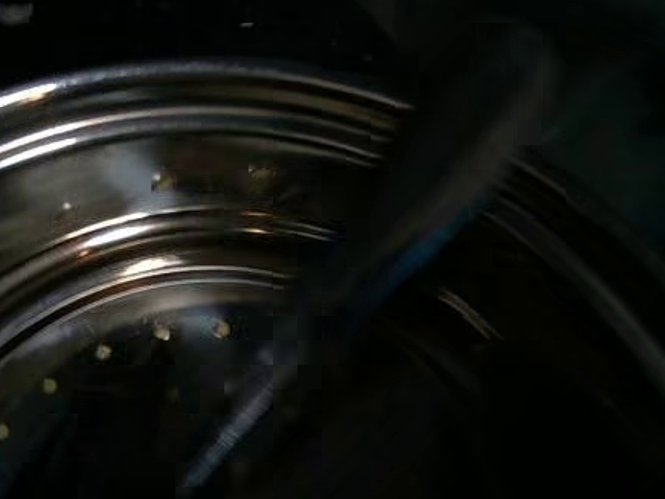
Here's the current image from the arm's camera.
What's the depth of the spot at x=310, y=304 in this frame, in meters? 0.088 m
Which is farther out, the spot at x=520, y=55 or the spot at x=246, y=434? The spot at x=246, y=434
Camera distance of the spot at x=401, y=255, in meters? 0.080 m
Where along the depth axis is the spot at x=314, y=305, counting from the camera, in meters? 0.087 m
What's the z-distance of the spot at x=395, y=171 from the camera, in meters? 0.081 m
